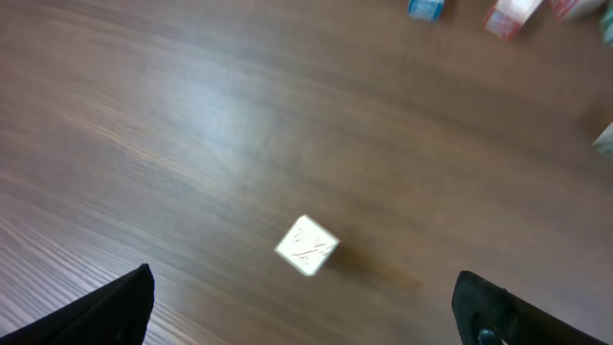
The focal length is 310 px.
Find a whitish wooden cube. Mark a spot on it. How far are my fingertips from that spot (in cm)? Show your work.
Where the fingertips would meet: pixel (303, 285), depth: about 9.5 cm
Whitish wooden cube: pixel (305, 248), depth: about 20.8 cm
Forward = object depth - fingertip depth = 20.8 - 9.5 = 11.3 cm
Right of the fingertips: about 0.1 cm
Down from the fingertips: about 1.7 cm
Straight-line distance = sqrt(forward^2 + right^2 + down^2) = sqrt(11.3^2 + 0.1^2 + 1.7^2) = 11.4 cm
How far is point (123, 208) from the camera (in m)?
0.322
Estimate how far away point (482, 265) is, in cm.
27.8
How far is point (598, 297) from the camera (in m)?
0.265
